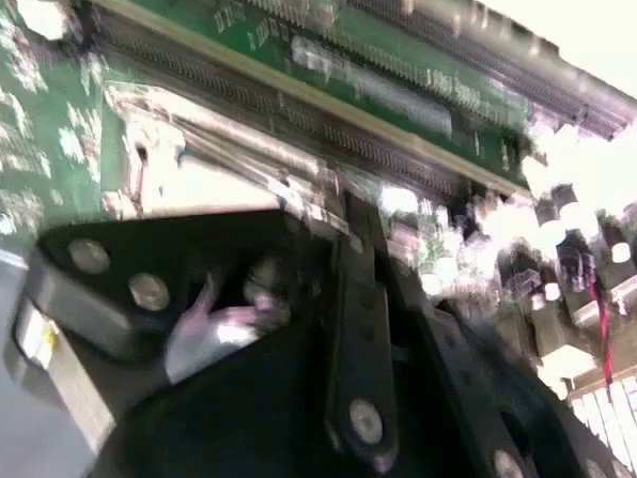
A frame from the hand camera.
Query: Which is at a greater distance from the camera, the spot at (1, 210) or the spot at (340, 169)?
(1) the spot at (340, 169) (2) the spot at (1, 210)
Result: (2)
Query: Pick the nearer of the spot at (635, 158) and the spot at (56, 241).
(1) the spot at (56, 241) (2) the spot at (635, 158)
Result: (1)
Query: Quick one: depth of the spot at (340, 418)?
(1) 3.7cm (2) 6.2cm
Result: (2)
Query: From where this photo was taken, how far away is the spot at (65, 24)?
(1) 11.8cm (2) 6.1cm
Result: (1)
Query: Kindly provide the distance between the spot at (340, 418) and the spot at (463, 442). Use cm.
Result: 2.3cm
